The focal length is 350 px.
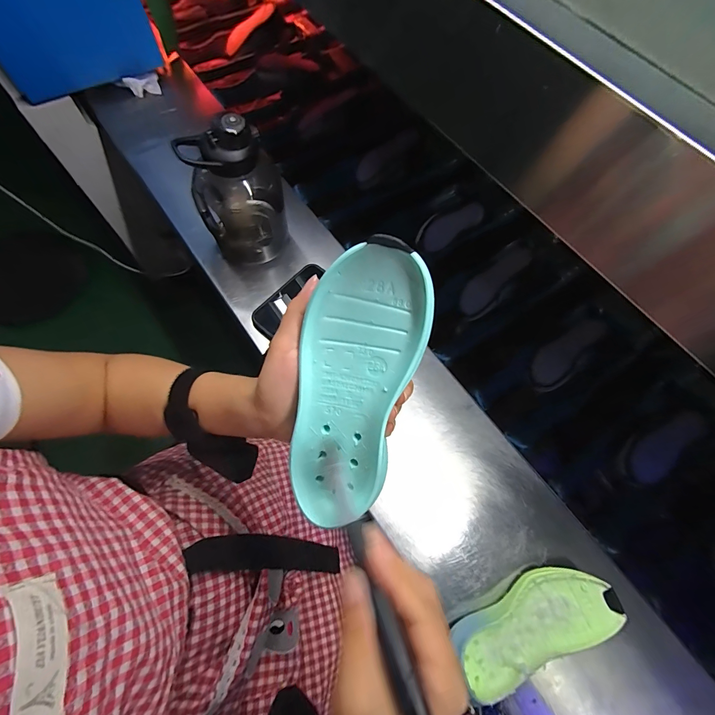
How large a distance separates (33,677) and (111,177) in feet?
3.882

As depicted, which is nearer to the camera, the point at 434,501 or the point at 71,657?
the point at 71,657

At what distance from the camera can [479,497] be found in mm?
511

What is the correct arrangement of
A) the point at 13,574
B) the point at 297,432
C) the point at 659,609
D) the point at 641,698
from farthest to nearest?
the point at 659,609 > the point at 641,698 > the point at 297,432 > the point at 13,574

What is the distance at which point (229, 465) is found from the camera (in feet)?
1.036

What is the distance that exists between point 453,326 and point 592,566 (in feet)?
1.425

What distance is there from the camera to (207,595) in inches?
12.97

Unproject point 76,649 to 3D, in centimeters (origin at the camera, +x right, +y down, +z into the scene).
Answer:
(-14.0, 14.6, 17.4)

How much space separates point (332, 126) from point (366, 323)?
78.9cm

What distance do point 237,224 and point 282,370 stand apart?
0.480 meters

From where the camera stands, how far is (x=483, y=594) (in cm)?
47.0

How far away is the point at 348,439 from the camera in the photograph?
249 mm

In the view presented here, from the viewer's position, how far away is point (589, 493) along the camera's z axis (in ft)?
2.134

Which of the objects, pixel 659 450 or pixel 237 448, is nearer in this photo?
pixel 237 448

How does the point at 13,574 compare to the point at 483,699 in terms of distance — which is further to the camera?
the point at 483,699

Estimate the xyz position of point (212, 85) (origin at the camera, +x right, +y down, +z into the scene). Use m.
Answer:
(-0.404, -0.758, 0.973)

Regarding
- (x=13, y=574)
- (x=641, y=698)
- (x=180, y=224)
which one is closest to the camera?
(x=13, y=574)

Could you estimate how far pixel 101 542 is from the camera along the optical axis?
0.236 m

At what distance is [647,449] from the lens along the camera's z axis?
1.833 ft

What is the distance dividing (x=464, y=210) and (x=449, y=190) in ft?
0.490

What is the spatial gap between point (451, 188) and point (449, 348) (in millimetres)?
424

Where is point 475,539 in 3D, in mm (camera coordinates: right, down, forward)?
(164, 253, 485)

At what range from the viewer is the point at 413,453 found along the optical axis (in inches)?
20.65
